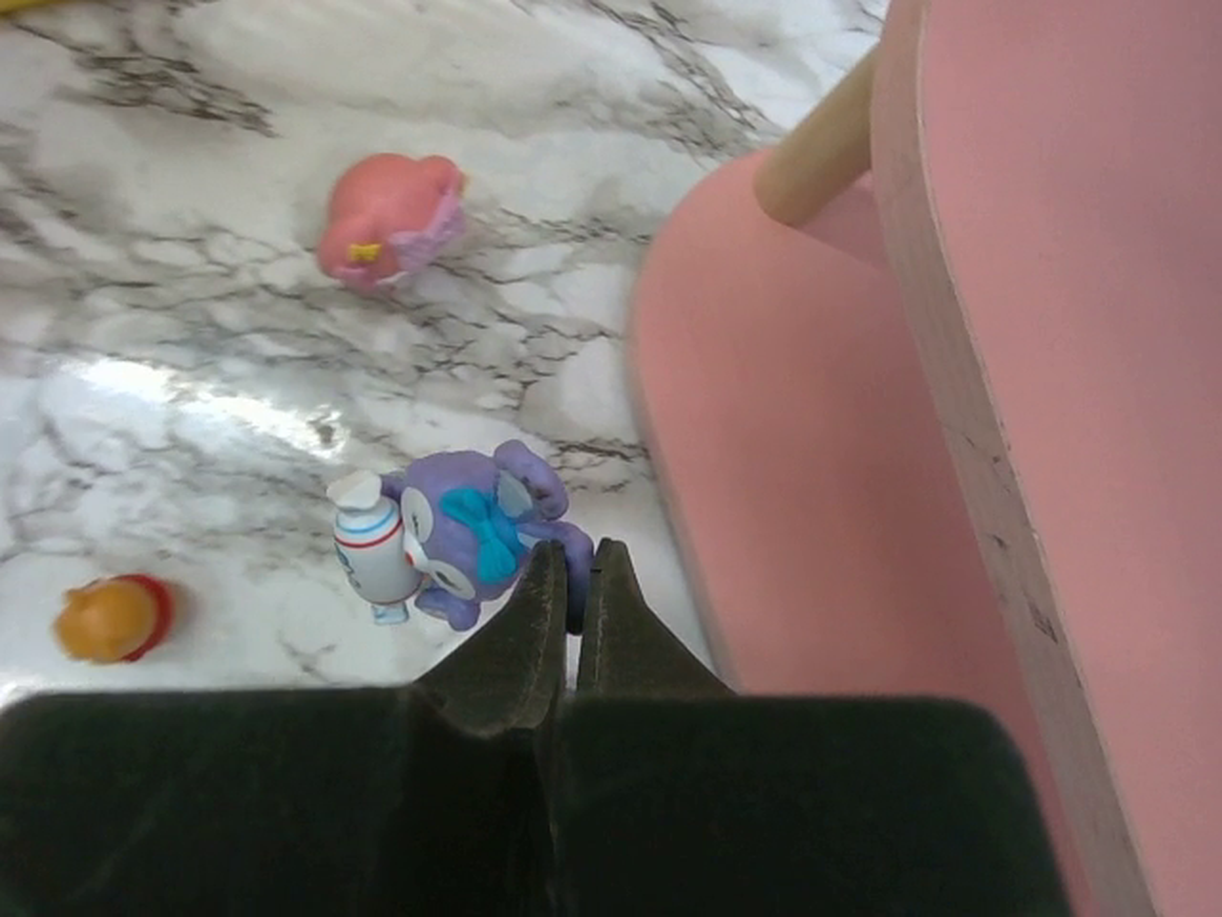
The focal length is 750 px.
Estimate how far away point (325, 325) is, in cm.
28.7
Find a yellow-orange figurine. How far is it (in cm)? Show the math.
Position in the image: (111, 619)
Opposite edges: (113, 577), (113, 661)
Span in the image = 661 - 577 = 84 px
Real span ≈ 2.5 cm
Distance = focal length · real span / span in the image = 750 · 2.5 / 84 = 22.3 cm
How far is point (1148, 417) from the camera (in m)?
0.136
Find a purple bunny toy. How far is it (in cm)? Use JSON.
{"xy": [478, 511], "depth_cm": 15.6}
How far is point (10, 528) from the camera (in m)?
0.254
